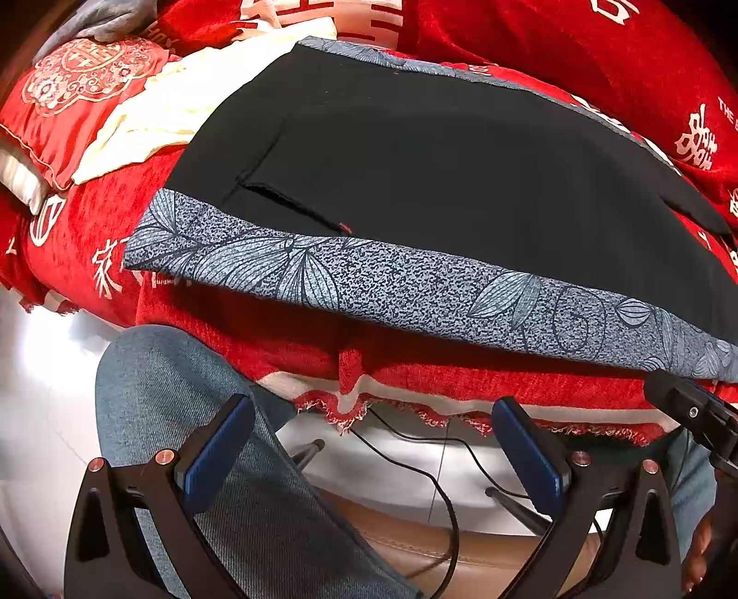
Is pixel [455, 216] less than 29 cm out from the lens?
yes
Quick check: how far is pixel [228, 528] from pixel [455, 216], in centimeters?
21.5
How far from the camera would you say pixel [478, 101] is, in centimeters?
20.7
